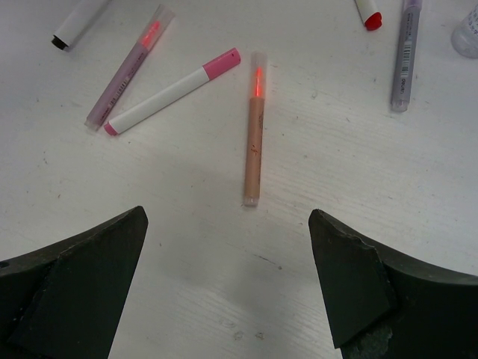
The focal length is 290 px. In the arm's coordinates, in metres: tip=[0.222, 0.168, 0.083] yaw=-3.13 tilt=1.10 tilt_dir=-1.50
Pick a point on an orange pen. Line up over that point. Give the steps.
Orange pen: at (259, 59)
Spot straight below the gripper: (242, 225)
Gap right in the picture ≈ 0.014 m
Gap up in the picture ≈ 0.128 m
Picture right, in the arm's axes = (cos(yaw), sin(yaw)) = (cos(-3.13), sin(-3.13)) = (-1.000, -0.012)
Picture up, in the arm's axes = (-sin(yaw), cos(yaw)) = (0.012, -1.000)
Move = gap right · picture right + gap up · picture up = 0.014 · (-1.000, -0.012) + 0.128 · (0.012, -1.000) = (-0.012, -0.128) m
New position = tip + move = (0.222, 0.168) + (-0.012, -0.128) = (0.210, 0.040) m
Distance to move = √((-0.012)² + (-0.128)²) = 0.129 m
Lined up to begin with (within 0.02 m)? 0.129 ≥ 0.02, so no
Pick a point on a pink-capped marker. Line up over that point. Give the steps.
Pink-capped marker: at (229, 59)
Spot straight below the gripper: (242, 225)
Gap right in the picture ≈ -0.010 m
Gap up in the picture ≈ 0.129 m
Picture right, in the arm's axes = (cos(yaw), sin(yaw)) = (cos(-3.13), sin(-3.13)) = (-1.000, -0.012)
Picture up, in the arm's axes = (-sin(yaw), cos(yaw)) = (0.012, -1.000)
Move = gap right · picture right + gap up · picture up = -0.010 · (-1.000, -0.012) + 0.129 · (0.012, -1.000) = (0.012, -0.129) m
New position = tip + move = (0.222, 0.168) + (0.012, -0.129) = (0.234, 0.039) m
Distance to move = √(0.012² + (-0.129)²) = 0.130 m
Lined up to begin with (within 0.02 m)? 0.130 ≥ 0.02, so no
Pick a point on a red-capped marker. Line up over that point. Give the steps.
Red-capped marker: at (372, 25)
Spot straight below the gripper: (242, 225)
Gap right in the picture ≈ 0.102 m
Gap up in the picture ≈ 0.152 m
Picture right, in the arm's axes = (cos(yaw), sin(yaw)) = (cos(-3.13), sin(-3.13)) = (-1.000, -0.012)
Picture up, in the arm's axes = (-sin(yaw), cos(yaw)) = (0.012, -1.000)
Move = gap right · picture right + gap up · picture up = 0.102 · (-1.000, -0.012) + 0.152 · (0.012, -1.000) = (-0.100, -0.153) m
New position = tip + move = (0.222, 0.168) + (-0.100, -0.153) = (0.122, 0.015) m
Distance to move = √((-0.100)² + (-0.153)²) = 0.183 m
Lined up to begin with (within 0.02 m)? 0.183 ≥ 0.02, so no
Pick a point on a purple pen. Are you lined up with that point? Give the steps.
Purple pen: at (163, 15)
Spot straight below the gripper: (242, 225)
Gap right in the picture ≈ -0.067 m
Gap up in the picture ≈ 0.176 m
Picture right, in the arm's axes = (cos(yaw), sin(yaw)) = (cos(-3.13), sin(-3.13)) = (-1.000, -0.012)
Picture up, in the arm's axes = (-sin(yaw), cos(yaw)) = (0.012, -1.000)
Move = gap right · picture right + gap up · picture up = -0.067 · (-1.000, -0.012) + 0.176 · (0.012, -1.000) = (0.069, -0.175) m
New position = tip + move = (0.222, 0.168) + (0.069, -0.175) = (0.291, -0.007) m
Distance to move = √(0.069² + (-0.175)²) = 0.188 m
Lined up (within 0.02 m)? 0.188 ≥ 0.02, so no
